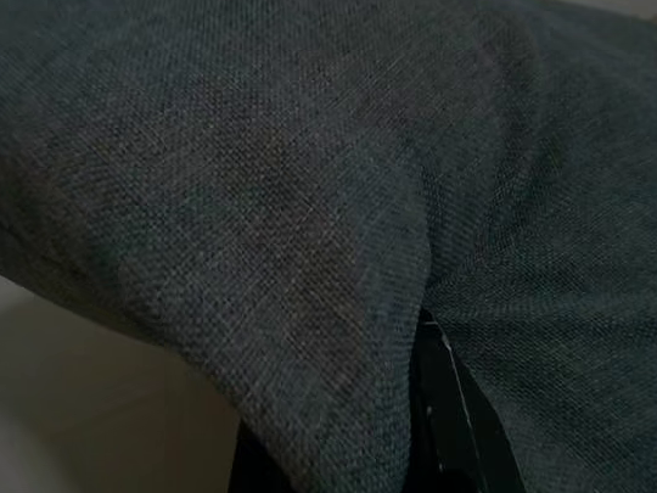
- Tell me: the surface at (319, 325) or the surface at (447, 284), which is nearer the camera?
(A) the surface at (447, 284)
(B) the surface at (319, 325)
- B
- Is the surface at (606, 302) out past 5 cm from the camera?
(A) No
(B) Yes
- B
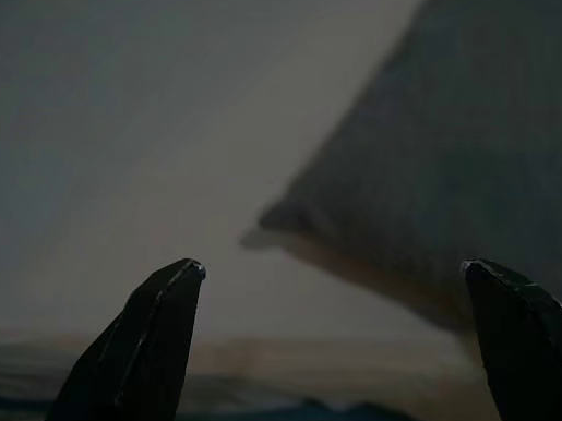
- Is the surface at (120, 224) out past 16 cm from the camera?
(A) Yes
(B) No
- A
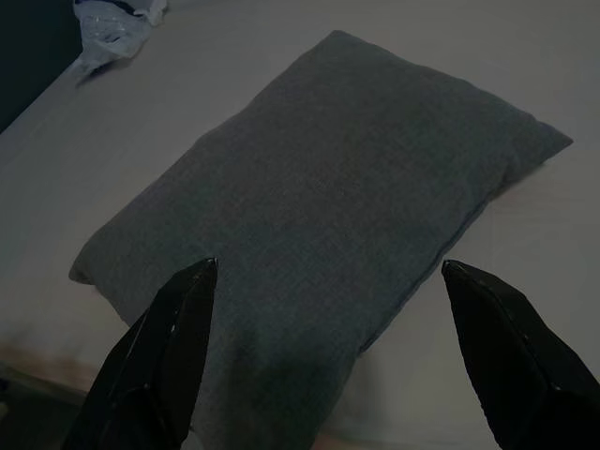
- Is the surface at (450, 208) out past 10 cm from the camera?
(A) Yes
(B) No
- A
